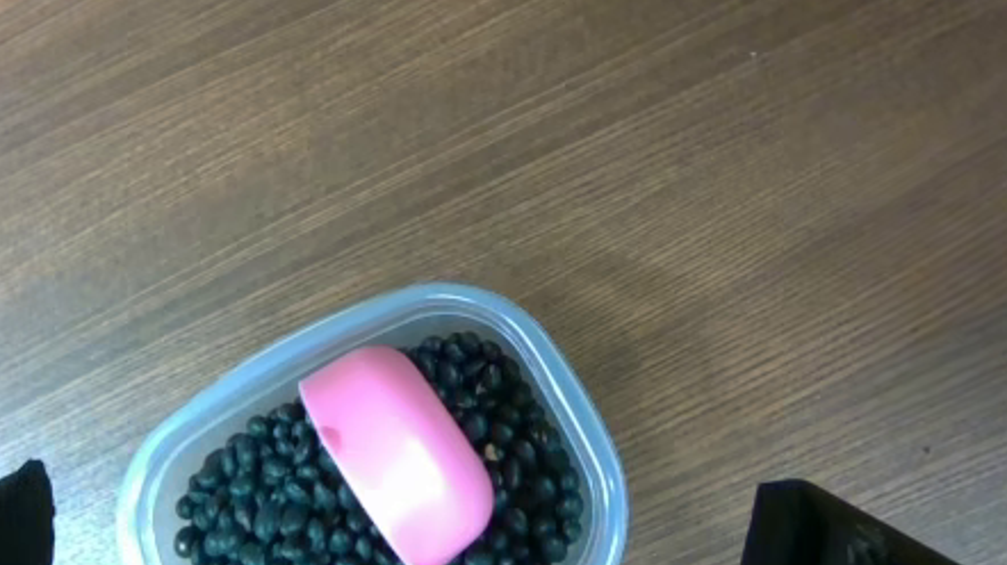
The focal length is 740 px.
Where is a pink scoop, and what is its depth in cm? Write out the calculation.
Location: (390, 436)
Opposite edges: (339, 359), (464, 547)
Size in pixels = sqrt((464 - 339)^2 + (547 - 359)^2) = 226 px
Physical size ≈ 7.0 cm
Depth = focal length * physical size / size in pixels = 740 * 7.0 / 226 = 22.9 cm
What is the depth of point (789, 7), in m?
0.322
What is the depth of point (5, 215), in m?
0.373
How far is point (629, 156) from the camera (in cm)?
31.9
